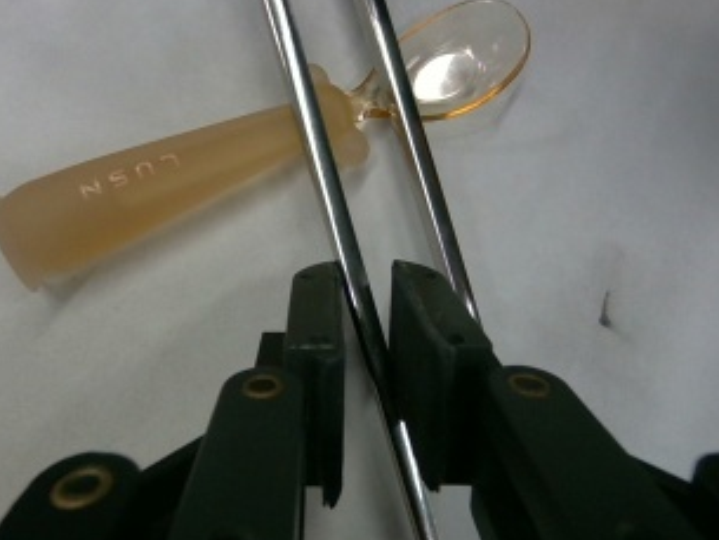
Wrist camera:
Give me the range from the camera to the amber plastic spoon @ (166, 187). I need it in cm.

10.3

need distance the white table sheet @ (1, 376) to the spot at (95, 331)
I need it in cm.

1.9

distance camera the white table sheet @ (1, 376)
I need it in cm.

9.4

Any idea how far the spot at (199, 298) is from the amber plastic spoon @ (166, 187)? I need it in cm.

2.4

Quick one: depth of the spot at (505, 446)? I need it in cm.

6.3

